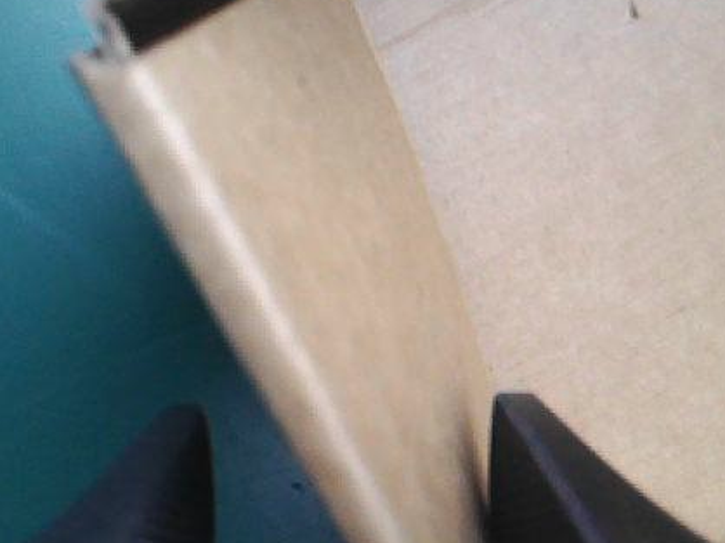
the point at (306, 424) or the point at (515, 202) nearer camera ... the point at (306, 424)
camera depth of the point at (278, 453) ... 204 millimeters
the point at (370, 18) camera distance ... 184 millimeters
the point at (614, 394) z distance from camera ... 209 millimeters
